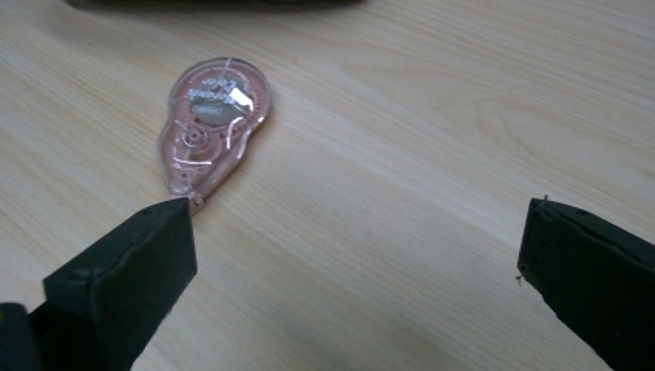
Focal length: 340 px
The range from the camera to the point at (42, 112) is 18.1 cm.
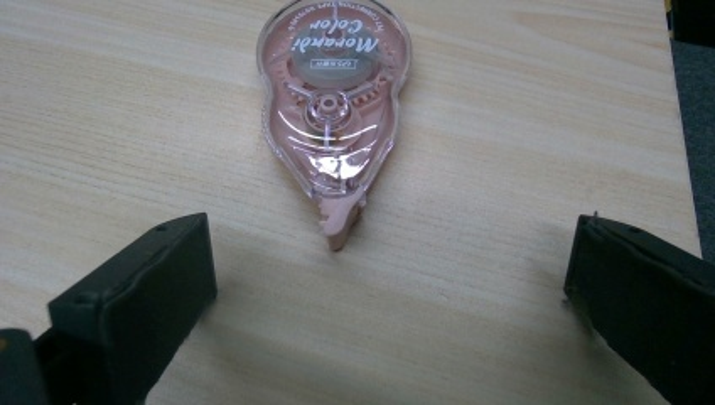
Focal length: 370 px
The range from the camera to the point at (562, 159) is 11.7 cm.
